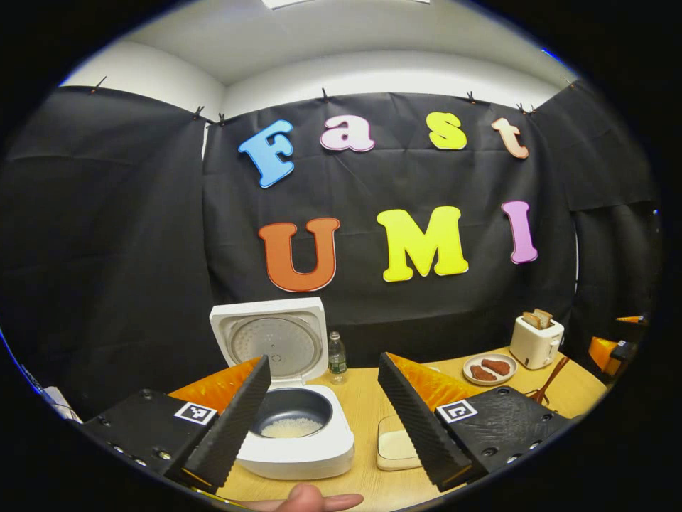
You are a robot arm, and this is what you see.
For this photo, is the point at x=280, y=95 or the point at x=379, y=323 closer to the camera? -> I'd say the point at x=379, y=323.
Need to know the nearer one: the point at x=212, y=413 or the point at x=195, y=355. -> The point at x=212, y=413 is closer to the camera.
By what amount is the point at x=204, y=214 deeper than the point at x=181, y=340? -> By about 9.1 inches.
